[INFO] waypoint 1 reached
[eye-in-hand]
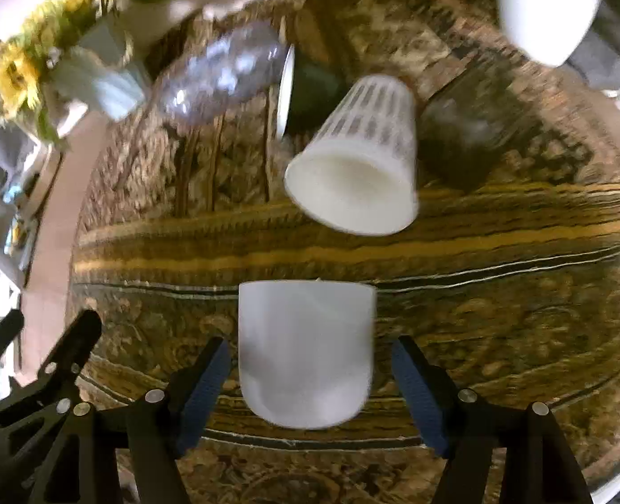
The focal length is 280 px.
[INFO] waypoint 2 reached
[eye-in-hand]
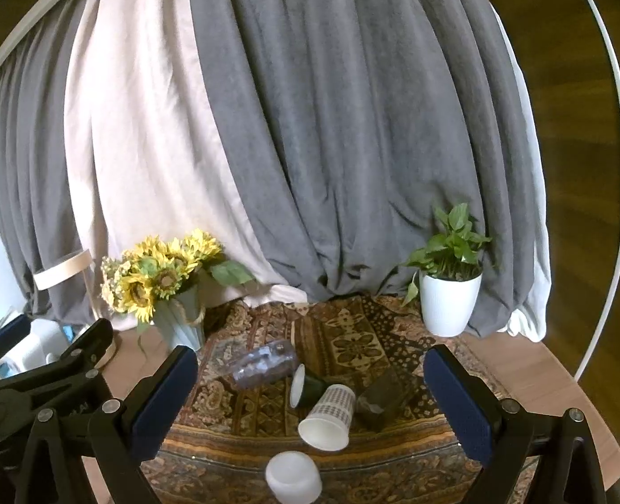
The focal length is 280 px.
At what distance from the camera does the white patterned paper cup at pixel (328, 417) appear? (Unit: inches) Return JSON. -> {"answer_in": 12.6}
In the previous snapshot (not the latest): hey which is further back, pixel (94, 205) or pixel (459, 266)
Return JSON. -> {"answer": "pixel (94, 205)"}
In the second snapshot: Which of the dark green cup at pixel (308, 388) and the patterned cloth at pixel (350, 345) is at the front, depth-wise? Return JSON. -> {"answer": "dark green cup"}
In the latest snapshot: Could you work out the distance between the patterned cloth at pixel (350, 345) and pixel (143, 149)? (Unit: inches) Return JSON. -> {"answer_in": 26.2}
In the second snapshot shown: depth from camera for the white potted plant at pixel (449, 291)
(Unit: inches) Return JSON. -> {"answer_in": 18.9}
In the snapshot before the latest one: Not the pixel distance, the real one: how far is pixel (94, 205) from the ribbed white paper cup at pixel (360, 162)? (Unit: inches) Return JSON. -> {"answer_in": 13.1}
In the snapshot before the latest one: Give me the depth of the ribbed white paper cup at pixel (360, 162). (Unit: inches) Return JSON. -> {"answer_in": 4.7}
